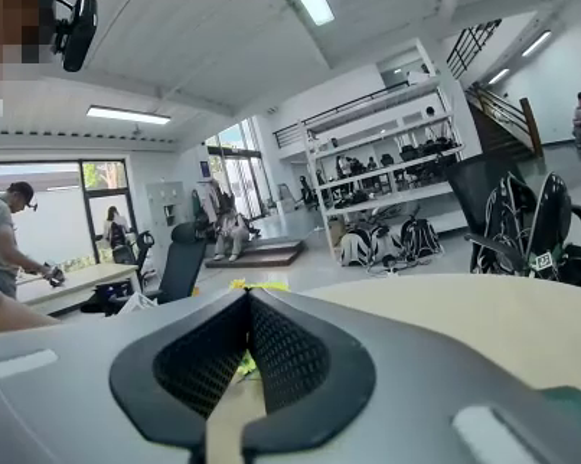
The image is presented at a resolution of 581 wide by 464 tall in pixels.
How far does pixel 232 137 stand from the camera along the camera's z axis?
185.88 inches

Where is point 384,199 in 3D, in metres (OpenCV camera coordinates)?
(1.221, -0.384, 2.776)

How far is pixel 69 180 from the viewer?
102.76 inches

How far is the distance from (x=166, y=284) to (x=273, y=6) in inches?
107.01

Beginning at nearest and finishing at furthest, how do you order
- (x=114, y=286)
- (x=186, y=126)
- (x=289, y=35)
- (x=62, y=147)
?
(x=114, y=286) < (x=289, y=35) < (x=62, y=147) < (x=186, y=126)

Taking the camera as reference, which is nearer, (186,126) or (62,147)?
(62,147)

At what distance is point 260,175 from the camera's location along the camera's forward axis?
5433mm

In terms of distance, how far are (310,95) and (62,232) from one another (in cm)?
700.1

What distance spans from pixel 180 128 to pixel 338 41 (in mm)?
3442

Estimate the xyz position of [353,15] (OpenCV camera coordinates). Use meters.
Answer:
(0.912, -2.493, 1.806)

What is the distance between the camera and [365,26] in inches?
81.82

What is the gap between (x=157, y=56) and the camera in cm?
156.7

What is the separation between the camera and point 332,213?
2858 millimetres

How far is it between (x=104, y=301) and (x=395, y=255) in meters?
2.905

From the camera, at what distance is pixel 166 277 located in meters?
1.484

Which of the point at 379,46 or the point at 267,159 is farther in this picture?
the point at 267,159

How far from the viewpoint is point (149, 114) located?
2209 millimetres

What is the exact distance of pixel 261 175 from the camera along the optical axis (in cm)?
547.6

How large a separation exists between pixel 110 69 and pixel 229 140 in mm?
3316

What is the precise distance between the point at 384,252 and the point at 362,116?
6.240 ft

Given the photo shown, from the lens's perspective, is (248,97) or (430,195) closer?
(430,195)

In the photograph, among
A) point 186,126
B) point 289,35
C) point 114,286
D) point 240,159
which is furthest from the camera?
point 240,159

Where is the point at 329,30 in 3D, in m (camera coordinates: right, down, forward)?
(0.623, -2.470, 2.041)
